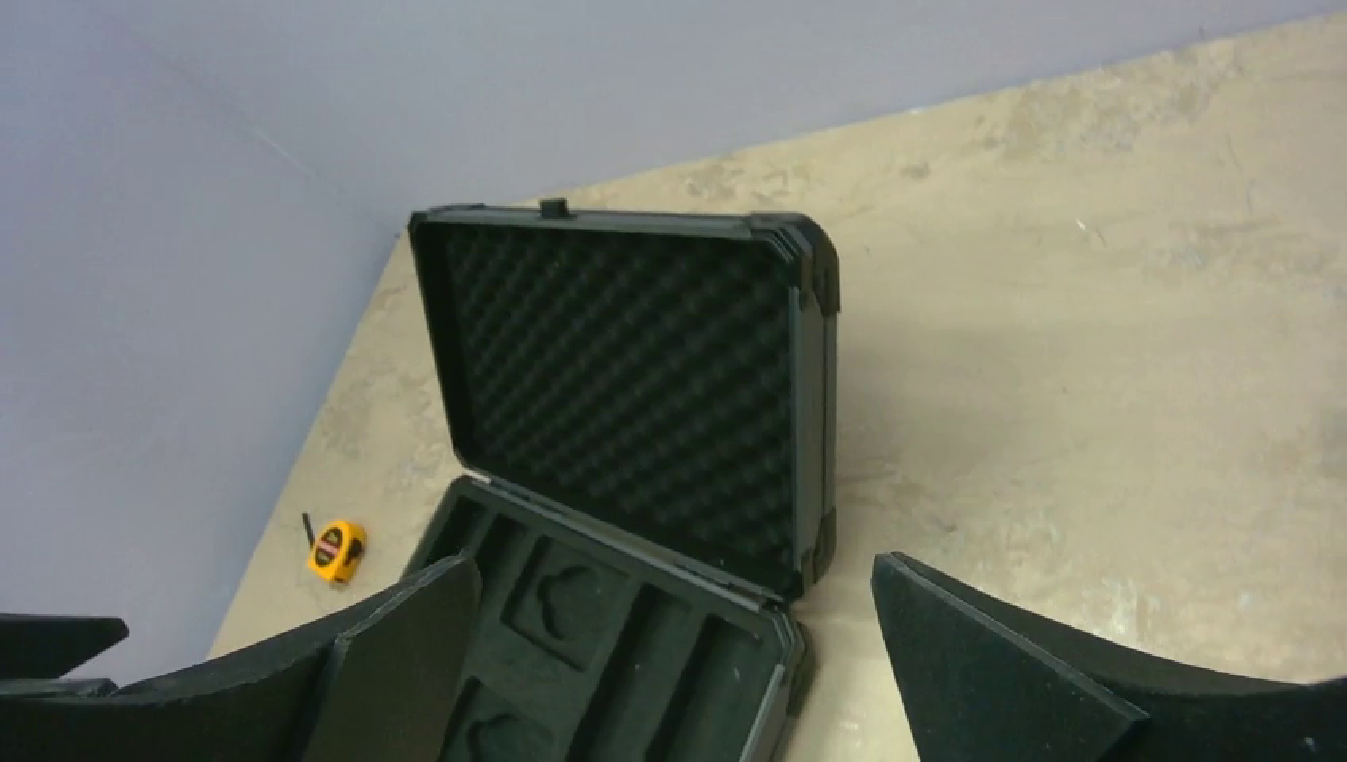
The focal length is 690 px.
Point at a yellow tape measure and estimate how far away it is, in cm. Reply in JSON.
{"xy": [339, 543], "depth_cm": 67.6}
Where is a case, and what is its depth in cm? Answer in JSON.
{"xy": [632, 329], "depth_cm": 42.6}
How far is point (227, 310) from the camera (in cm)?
78.7
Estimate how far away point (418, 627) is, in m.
0.11
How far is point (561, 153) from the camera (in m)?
0.74
